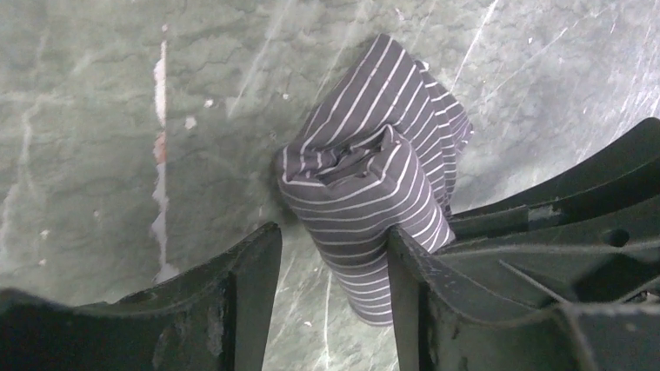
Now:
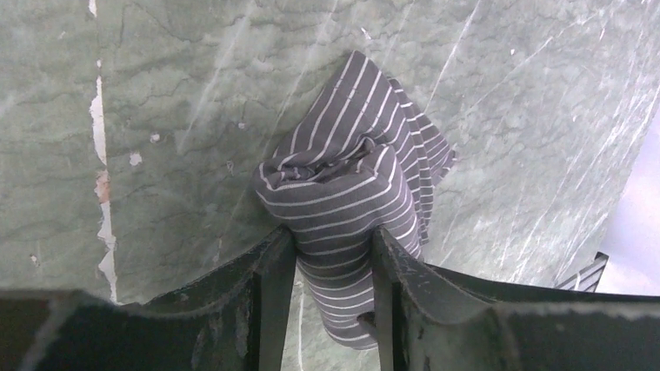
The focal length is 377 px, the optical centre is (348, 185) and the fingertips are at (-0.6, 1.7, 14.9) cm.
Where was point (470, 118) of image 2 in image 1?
[489, 103]
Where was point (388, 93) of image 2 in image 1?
[411, 73]
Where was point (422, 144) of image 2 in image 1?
[447, 123]
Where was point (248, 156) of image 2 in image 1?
[290, 127]
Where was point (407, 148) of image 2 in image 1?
[429, 128]
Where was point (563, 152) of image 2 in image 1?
[574, 144]
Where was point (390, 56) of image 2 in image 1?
[420, 37]
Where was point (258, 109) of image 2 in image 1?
[301, 82]
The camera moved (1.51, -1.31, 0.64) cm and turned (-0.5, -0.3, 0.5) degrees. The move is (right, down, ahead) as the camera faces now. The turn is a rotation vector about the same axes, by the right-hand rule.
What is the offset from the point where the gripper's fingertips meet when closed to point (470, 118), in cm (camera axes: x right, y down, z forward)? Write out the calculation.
In image 1: (489, 103)
Lens distortion: small
Corrected for the turn = (489, 103) rotated by (0.5, 0.3, -0.5) degrees = (491, 98)
Disparity in x = 491 - 470 = 21 px
Pixels from centre = 491 - 348 = 143 px
Depth = (focal length · move right - pixels from centre · move ahead) / disparity = (377 · 1.51 - 143 · 0.64) / 21 = (569.27 - 91.52) / 21 = 477.75 / 21 = 22.8 cm
Right of the camera = (x - centre x) · depth / focal length = (470 - 348) · 22.8 / 377 = 7.4 cm
Down from the camera = (y - centre y) · depth / focal length = (118 - 185) · 22.8 / 377 = -4.1 cm
Offset = (right, down, depth) - fingertips = (7.4, -4.1, 22.8) - (-0.6, 1.7, 14.9) = (8.0, -5.8, 7.9) cm
Between the fingers? no
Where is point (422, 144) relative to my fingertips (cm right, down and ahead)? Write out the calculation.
In image 1: (447, 123)
Lens distortion: small
Corrected for the turn = (447, 123) rotated by (0.5, 0.3, -0.5) degrees = (449, 119)
Disparity in x = 449 - 422 = 27 px
Pixels from centre = 449 - 348 = 101 px
Depth = (focal length · move right - pixels from centre · move ahead) / disparity = (377 · 1.51 - 101 · 0.64) / 27 = (569.27 - 64.64) / 27 = 504.63 / 27 = 18.7 cm
Right of the camera = (x - centre x) · depth / focal length = (422 - 348) · 18.7 / 377 = 3.7 cm
Down from the camera = (y - centre y) · depth / focal length = (144 - 185) · 18.7 / 377 = -2.0 cm
Offset = (right, down, depth) - fingertips = (3.7, -2.0, 18.7) - (-0.6, 1.7, 14.9) = (4.3, -3.7, 3.8) cm
Between the fingers? no
